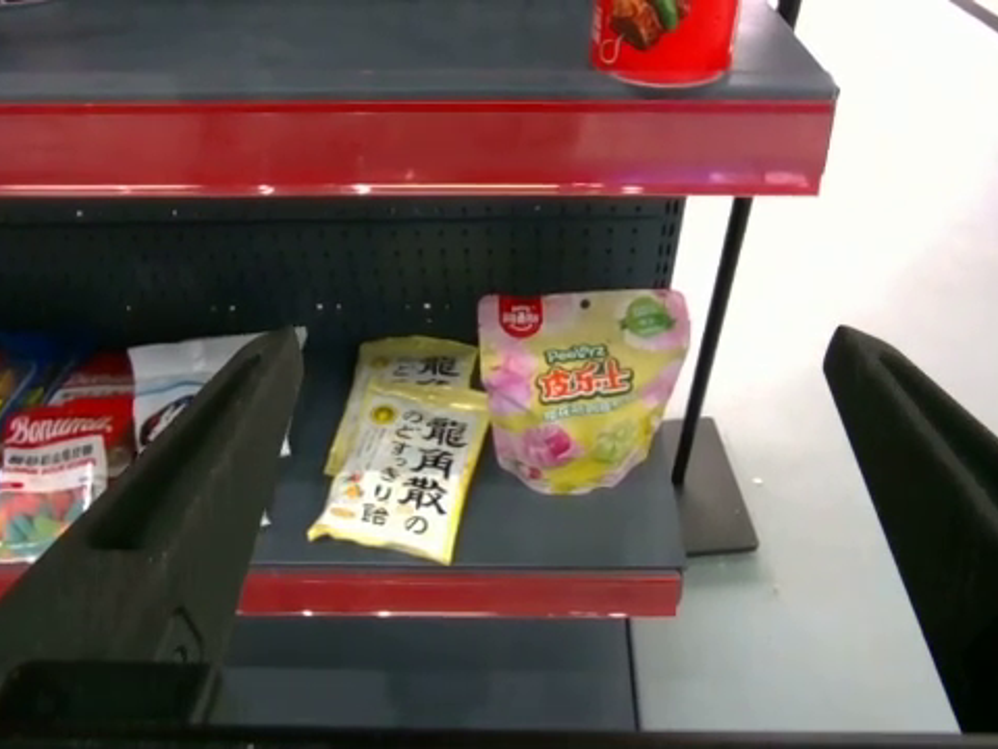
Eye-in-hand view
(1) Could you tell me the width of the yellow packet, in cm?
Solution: ~11.8 cm
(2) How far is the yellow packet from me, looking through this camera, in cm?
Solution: ~66.9 cm
